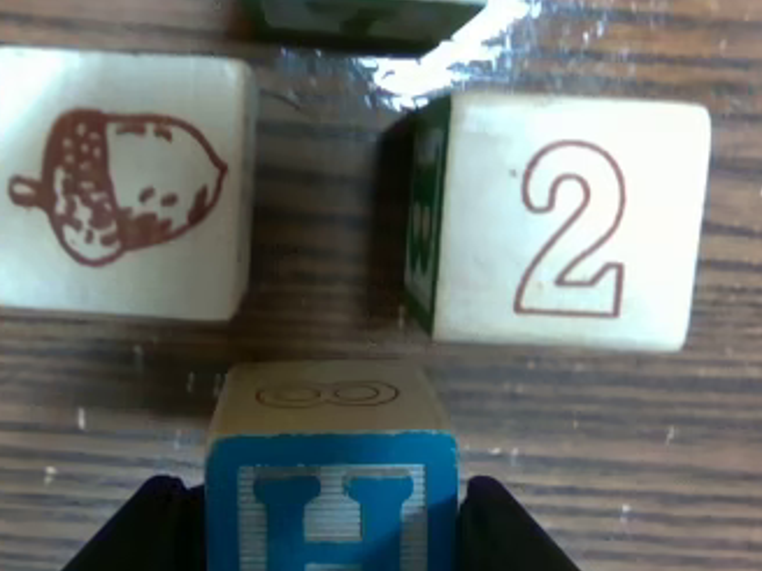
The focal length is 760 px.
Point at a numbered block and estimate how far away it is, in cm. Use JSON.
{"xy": [558, 182], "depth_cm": 8.6}
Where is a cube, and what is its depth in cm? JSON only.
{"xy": [119, 126], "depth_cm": 8.5}
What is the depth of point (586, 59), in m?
0.113
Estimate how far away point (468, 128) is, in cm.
8.5
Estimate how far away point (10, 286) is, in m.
0.087
